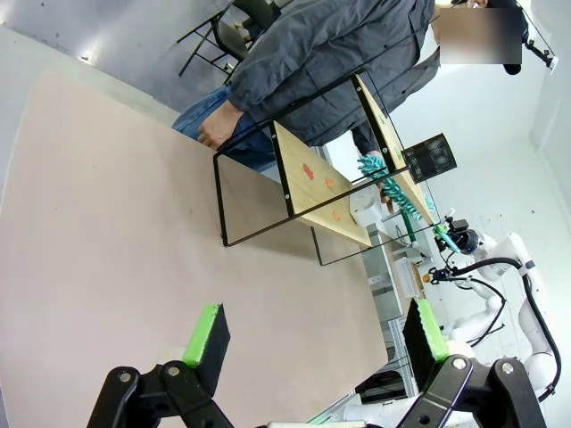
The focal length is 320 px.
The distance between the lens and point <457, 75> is 2.07 m.
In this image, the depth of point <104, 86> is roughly 1.69 m.
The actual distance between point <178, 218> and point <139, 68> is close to 2.10 m.
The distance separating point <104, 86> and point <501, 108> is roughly 3.23 m.
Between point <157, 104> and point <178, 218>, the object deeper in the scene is point <157, 104>.
